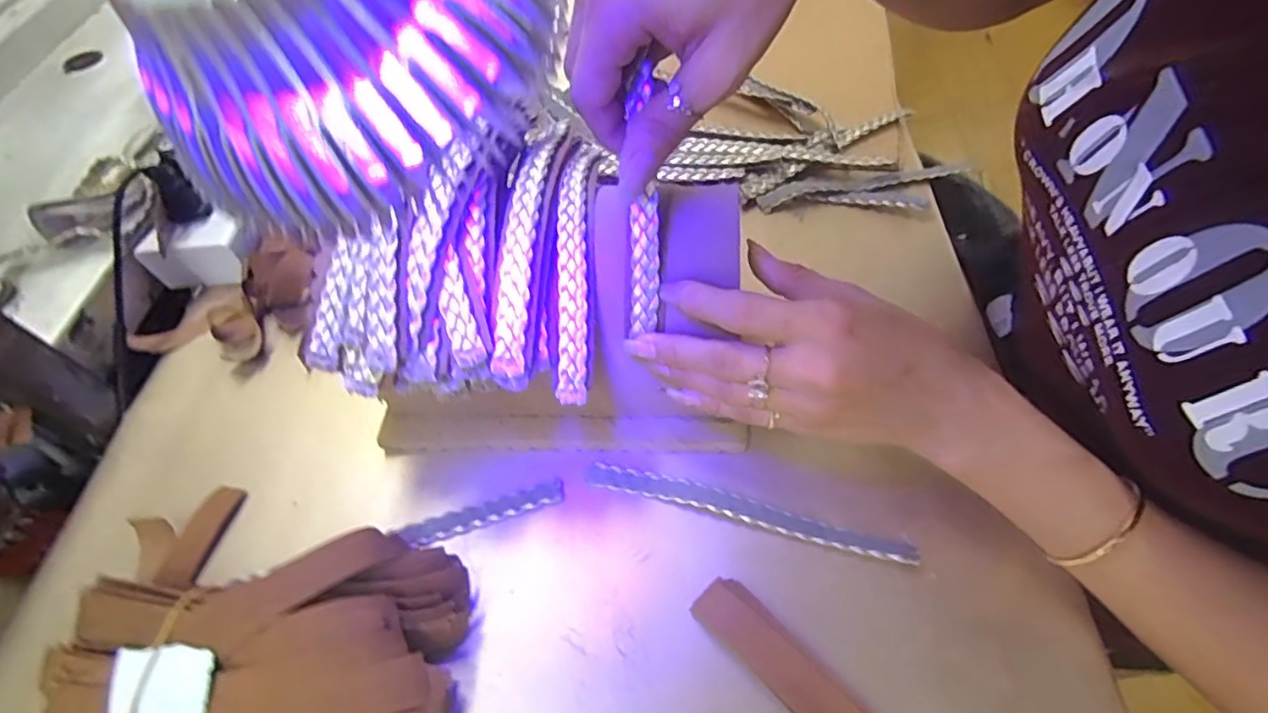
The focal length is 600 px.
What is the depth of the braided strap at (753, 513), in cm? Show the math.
Endpoints: (588, 467), (920, 556)
Real size ≈ 17.9 cm
Apparent size = √((920 − 588)² + (556 − 467)²) = 344 px
Depth = focal length × real size ÷ apparent size = 600 × 17.9 ÷ 344 = 31.2 cm
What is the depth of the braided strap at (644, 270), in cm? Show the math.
Endpoints: (647, 187), (647, 333)
Real size ≈ 6.7 cm
Apparent size = 333 − 187 = 146 px
Depth = focal length × real size ÷ apparent size = 600 × 6.7 ÷ 146 = 27.5 cm
